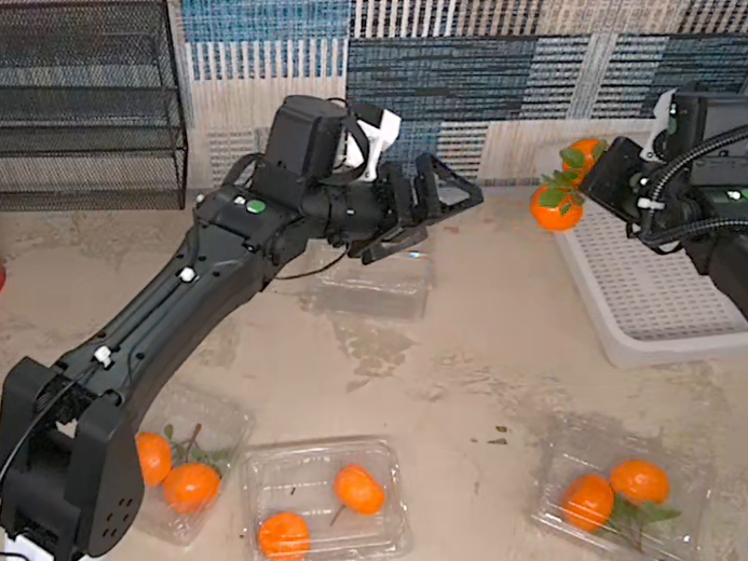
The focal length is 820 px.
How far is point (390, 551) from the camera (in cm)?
83.1
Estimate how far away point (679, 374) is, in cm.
103.0
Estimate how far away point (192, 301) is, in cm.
61.6
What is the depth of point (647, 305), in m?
1.08
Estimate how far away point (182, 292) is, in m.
0.61
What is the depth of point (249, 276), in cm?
64.3
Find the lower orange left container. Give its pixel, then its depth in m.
(190, 488), 0.877 m
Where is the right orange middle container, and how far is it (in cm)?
(354, 483), 88.8 cm
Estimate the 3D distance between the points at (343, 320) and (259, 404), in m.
0.16
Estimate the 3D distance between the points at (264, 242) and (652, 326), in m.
0.66
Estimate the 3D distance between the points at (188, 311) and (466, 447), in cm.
49.7
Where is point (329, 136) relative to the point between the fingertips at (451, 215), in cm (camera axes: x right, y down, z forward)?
-13.0, -5.8, -13.1
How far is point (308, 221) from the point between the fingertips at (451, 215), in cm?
20.3
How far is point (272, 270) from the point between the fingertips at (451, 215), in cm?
24.2
